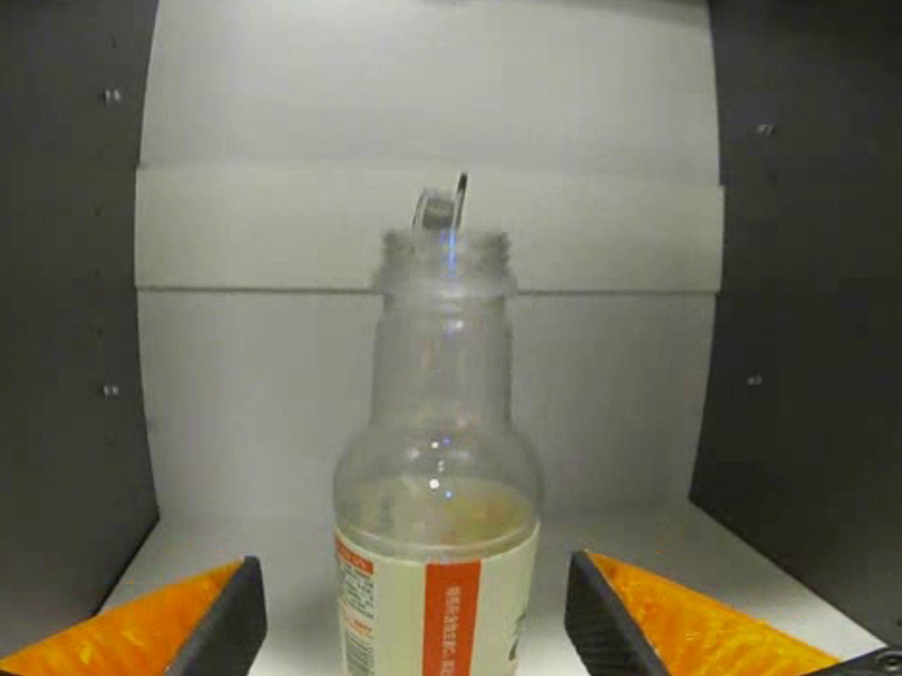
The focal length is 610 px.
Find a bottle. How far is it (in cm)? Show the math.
Position in the image: (435, 487)
Endpoints: (339, 464), (539, 464)
Size in the image = 539 - 339 = 200 px
Physical size ≈ 5.5 cm
Depth = focal length * physical size / size in the image = 610 * 5.5 / 200 = 16.8 cm
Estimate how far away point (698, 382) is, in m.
0.365
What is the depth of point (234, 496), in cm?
34.0
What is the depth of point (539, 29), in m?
0.337
